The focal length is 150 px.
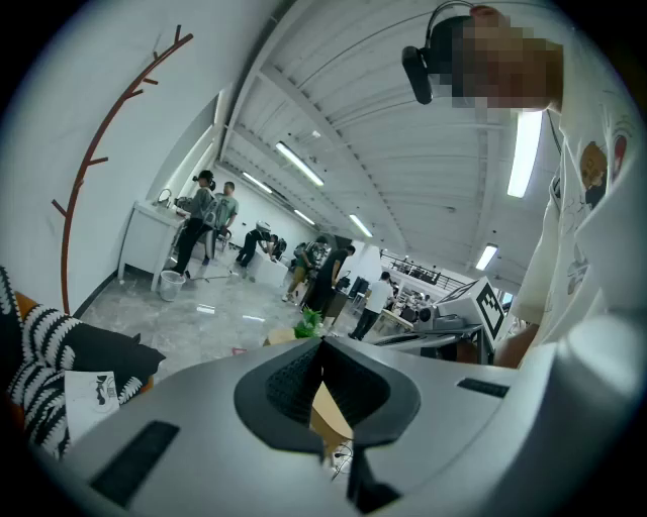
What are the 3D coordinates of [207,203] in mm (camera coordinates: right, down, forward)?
(-1404, -717, 1541)

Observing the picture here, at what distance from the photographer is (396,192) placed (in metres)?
2.632

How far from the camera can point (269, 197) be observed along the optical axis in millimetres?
5093

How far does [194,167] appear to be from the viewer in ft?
9.044

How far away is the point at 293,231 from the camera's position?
5493 mm

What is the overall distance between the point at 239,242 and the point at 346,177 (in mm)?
4149

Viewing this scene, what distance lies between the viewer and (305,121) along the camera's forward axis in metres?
1.931

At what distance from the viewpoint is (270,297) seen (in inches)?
119.06

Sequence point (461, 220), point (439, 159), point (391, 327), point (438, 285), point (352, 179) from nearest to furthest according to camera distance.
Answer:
point (439, 159)
point (461, 220)
point (352, 179)
point (391, 327)
point (438, 285)

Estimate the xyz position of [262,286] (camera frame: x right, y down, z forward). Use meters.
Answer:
(-1.406, 0.567, 3.394)

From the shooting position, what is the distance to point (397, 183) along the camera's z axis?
2.391 m

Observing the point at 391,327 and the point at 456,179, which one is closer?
the point at 456,179

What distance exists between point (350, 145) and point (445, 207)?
1.961 metres

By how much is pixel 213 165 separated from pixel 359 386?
21.794ft

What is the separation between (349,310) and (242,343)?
4.281 meters

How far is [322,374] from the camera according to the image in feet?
0.312

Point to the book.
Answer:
(95, 393)

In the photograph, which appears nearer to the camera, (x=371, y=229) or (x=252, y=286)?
(x=252, y=286)
